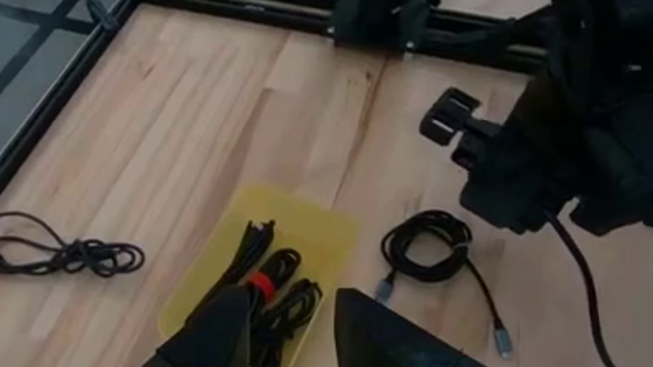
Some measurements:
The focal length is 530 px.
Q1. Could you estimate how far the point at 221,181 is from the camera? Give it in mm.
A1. Depth: 627 mm.

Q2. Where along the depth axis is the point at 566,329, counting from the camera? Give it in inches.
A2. Its depth is about 21.3 in.

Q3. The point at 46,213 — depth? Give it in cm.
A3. 59.0 cm or so.

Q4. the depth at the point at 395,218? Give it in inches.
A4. Depth: 23.9 in.

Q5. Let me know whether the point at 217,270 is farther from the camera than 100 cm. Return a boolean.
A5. False

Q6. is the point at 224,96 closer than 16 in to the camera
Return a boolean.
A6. False

